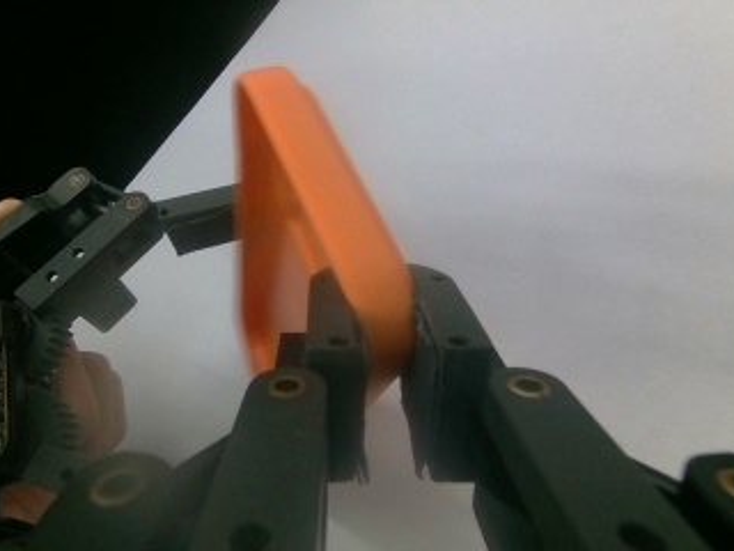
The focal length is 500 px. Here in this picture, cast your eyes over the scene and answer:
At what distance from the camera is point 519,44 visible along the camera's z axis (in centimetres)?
32.1

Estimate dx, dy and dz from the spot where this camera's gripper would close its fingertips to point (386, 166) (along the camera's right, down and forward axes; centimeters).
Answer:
(1.1, -7.5, 20.2)

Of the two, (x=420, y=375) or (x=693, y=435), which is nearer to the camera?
(x=420, y=375)

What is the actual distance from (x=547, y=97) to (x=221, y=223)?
210 mm

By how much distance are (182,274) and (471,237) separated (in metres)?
0.20

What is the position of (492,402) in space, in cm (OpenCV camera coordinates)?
(1.7, 1.7, 6.8)

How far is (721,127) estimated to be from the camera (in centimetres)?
23.4

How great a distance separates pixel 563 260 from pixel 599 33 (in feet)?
0.51

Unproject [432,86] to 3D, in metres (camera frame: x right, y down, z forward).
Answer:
(0.043, -0.127, 0.338)

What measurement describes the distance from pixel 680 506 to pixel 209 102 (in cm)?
49.0

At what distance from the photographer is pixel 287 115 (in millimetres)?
106

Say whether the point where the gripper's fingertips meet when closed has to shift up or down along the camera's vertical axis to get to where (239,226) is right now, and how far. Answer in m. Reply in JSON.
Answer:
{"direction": "up", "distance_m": 0.023}

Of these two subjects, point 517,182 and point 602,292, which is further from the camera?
point 517,182

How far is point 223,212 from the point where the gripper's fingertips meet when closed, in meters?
0.08

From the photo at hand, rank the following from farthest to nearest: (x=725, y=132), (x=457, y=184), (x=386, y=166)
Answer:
(x=386, y=166) > (x=457, y=184) > (x=725, y=132)

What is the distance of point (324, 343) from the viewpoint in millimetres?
76

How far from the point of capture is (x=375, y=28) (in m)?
0.41

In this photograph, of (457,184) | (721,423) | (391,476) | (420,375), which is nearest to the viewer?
(420,375)

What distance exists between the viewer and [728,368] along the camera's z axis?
0.604ft

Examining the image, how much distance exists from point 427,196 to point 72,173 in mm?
183

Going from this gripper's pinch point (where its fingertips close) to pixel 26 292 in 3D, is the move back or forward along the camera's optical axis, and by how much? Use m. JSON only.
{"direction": "forward", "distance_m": 0.029}

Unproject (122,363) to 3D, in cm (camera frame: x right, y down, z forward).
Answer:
(-16.5, 6.0, 32.5)

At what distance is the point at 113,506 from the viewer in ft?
0.16

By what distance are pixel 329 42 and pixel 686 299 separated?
34.7 cm

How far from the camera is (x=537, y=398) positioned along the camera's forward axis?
67mm

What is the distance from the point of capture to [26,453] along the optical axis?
0.415 ft

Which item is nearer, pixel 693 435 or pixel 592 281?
pixel 693 435
